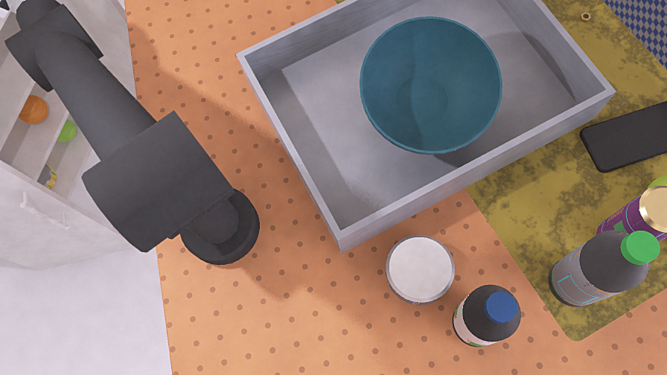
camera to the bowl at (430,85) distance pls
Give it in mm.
approx. 761 mm
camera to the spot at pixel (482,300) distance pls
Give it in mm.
approx. 580 mm
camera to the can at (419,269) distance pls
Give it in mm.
approx. 689 mm
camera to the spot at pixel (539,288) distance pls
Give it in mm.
approx. 705 mm
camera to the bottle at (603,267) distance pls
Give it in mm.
approx. 559 mm
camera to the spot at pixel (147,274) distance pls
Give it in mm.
approx. 1545 mm
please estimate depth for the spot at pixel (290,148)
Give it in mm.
approx. 713 mm
